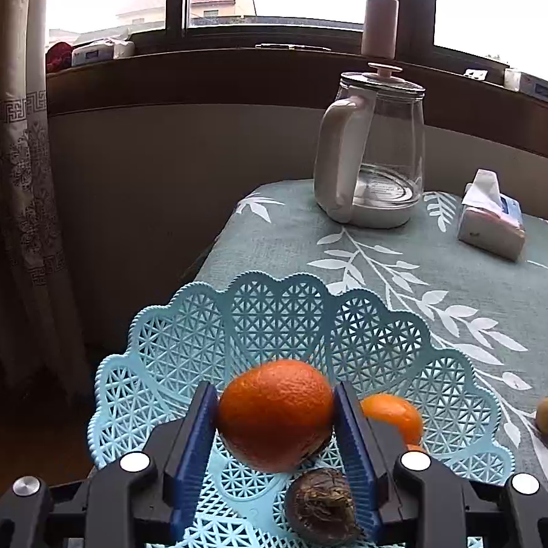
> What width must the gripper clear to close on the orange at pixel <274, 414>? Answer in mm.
Somewhere near 38 mm.
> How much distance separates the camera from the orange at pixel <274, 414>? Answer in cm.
It's roughly 10.4 cm from the lens.
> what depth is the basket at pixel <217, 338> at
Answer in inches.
Roughly 9.3 in.
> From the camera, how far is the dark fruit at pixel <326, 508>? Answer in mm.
Looks like 155 mm.
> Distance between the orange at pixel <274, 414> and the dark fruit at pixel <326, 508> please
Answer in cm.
Straight line: 8.6 cm.
